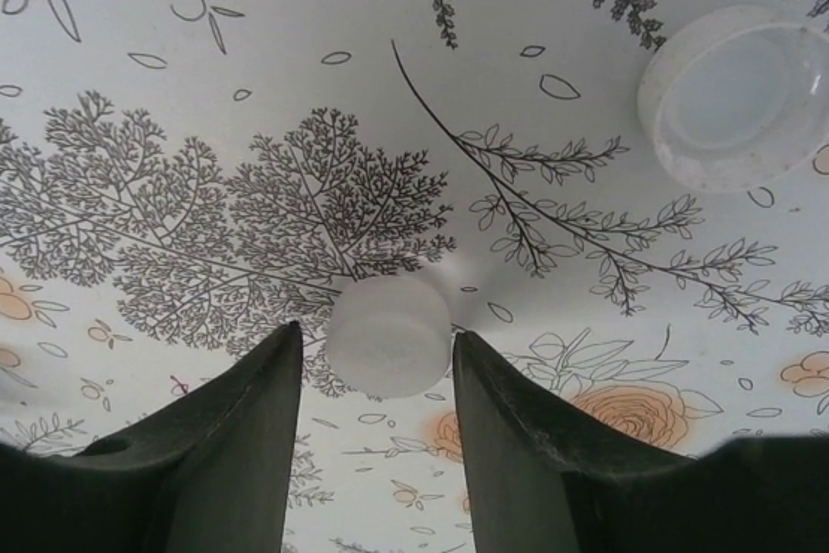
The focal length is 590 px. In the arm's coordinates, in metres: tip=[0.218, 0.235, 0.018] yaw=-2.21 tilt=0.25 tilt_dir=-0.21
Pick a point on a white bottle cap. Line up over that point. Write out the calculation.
White bottle cap: at (389, 332)
Going straight down, the gripper lands at: (376, 339)
Error right in the picture ≈ 0.003 m
Error up in the picture ≈ 0.009 m
Picture right, in the arm's axes = (cos(yaw), sin(yaw)) = (cos(-2.21), sin(-2.21)) = (-0.597, -0.803)
Picture up, in the arm's axes = (-sin(yaw), cos(yaw)) = (0.803, -0.597)
Move = error right · picture right + error up · picture up = 0.003 · (-0.597, -0.803) + 0.009 · (0.803, -0.597) = (0.005, -0.008) m
New position = tip + move = (0.218, 0.235) + (0.005, -0.008) = (0.223, 0.227) m
Distance to move = √(0.005² + (-0.008)²) = 0.009 m
Lined up to begin with (within 0.02 m)? 0.009 < 0.02, so yes
